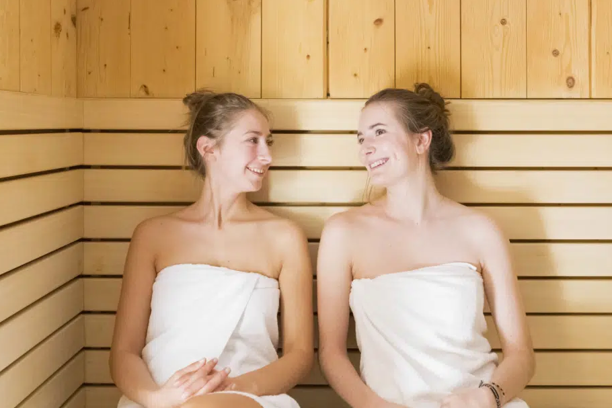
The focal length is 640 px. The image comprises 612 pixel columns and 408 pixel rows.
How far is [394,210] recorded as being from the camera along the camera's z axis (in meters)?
2.08

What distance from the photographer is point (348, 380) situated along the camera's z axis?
6.08 feet

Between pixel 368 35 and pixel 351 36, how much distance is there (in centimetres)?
6

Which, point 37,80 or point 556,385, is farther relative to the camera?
point 556,385

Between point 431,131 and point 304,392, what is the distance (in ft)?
3.34

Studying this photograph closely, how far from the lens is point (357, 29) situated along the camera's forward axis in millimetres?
2278

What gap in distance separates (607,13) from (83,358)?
225 centimetres

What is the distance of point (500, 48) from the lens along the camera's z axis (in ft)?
7.55

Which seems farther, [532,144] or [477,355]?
[532,144]

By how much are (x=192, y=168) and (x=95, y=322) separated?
26.4 inches

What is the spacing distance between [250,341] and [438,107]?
3.19ft

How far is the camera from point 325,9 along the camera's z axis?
2.27 metres

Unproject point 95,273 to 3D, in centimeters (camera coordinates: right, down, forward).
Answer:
(-76, 25, 229)

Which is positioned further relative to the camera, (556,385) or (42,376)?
(556,385)

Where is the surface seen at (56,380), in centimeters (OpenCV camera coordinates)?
(-80, 57, 203)

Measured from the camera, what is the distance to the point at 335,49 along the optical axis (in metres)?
2.28

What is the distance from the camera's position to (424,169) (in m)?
2.09

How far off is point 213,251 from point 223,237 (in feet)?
0.18

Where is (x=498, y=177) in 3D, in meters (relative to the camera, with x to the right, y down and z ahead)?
(0.69, -0.09, 2.30)

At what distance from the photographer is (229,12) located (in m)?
2.27

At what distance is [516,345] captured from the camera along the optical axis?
192 centimetres
